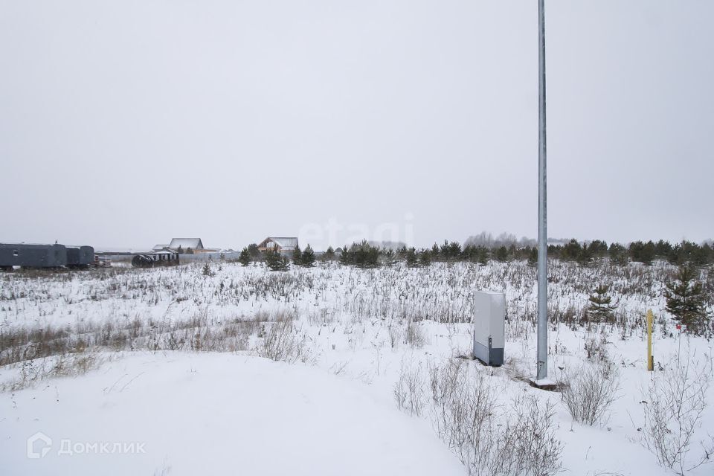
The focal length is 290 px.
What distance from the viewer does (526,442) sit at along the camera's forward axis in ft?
8.69

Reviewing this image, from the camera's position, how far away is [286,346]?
596 cm

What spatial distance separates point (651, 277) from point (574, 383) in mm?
15572

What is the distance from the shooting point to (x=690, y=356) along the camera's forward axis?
615 cm

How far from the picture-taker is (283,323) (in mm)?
8297

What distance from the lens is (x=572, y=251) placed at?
902 inches

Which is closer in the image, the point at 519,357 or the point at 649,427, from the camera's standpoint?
the point at 649,427

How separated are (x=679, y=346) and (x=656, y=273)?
46.5 ft

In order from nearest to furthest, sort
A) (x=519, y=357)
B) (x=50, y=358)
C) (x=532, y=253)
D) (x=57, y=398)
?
(x=57, y=398) → (x=50, y=358) → (x=519, y=357) → (x=532, y=253)

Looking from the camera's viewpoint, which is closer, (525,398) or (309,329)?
(525,398)

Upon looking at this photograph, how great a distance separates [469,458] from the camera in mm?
2725

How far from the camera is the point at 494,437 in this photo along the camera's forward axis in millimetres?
3100

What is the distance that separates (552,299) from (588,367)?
730cm

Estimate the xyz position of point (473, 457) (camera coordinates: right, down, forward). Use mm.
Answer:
(1145, 2155, 2824)

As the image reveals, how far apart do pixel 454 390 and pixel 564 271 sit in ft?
60.3

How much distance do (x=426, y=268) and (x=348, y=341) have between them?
49.5 ft

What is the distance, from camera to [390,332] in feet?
23.9

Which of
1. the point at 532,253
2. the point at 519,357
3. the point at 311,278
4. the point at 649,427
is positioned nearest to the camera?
the point at 649,427

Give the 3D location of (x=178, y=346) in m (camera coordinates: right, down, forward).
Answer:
(-3.71, 2.26, 5.95)

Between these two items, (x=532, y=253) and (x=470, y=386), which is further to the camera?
(x=532, y=253)

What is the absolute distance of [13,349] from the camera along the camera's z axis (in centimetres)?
597

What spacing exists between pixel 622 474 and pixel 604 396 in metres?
1.19

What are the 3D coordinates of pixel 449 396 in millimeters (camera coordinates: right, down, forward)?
(1196, 2041, 3707)
